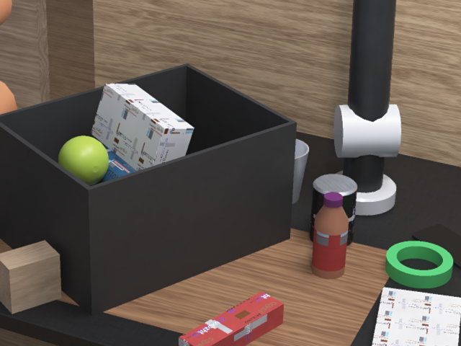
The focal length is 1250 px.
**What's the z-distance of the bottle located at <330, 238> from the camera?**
1.99 m

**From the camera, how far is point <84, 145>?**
1.97 m

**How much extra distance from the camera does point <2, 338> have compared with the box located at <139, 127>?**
0.93 m

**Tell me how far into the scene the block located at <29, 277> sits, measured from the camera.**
1.91 m

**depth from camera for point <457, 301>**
1.94 m

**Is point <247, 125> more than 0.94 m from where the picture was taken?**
yes

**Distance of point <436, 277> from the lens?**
2.01 m

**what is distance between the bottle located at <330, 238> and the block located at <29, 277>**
0.48 m

